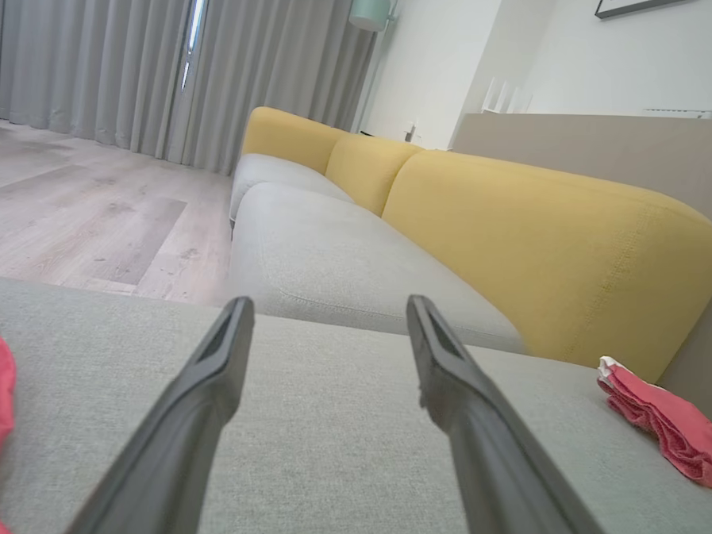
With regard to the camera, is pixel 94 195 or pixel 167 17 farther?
pixel 167 17

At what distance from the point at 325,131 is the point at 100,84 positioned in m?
1.870

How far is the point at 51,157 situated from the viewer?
2.169 meters

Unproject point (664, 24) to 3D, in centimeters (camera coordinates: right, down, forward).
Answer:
(103.3, -81.4, 133.7)

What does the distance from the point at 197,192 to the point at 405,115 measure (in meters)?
1.421

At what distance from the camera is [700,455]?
1.258ft

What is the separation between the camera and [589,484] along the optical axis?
31.6 cm

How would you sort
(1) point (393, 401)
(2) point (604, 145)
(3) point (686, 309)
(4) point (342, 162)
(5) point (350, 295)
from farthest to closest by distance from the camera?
(4) point (342, 162) > (2) point (604, 145) > (3) point (686, 309) > (5) point (350, 295) > (1) point (393, 401)

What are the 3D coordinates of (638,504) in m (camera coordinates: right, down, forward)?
(0.230, 0.193, 0.316)

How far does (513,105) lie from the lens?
1.879 metres

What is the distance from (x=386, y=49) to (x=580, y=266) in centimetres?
287.4

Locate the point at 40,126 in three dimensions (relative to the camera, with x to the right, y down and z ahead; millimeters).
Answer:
(-2491, -1120, 2863)

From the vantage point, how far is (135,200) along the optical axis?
1902 mm

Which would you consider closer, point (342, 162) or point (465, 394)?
point (465, 394)

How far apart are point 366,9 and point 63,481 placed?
10.832 feet

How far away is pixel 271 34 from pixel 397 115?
1420mm

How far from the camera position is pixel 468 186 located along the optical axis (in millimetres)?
1204

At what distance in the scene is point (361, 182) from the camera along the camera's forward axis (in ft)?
6.580

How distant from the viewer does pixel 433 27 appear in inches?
93.57

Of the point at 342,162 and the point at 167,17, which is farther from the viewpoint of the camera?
the point at 167,17

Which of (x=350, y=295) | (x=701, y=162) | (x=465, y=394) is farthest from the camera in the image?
(x=701, y=162)

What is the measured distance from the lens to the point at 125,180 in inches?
86.00

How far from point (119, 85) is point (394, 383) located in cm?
358.1
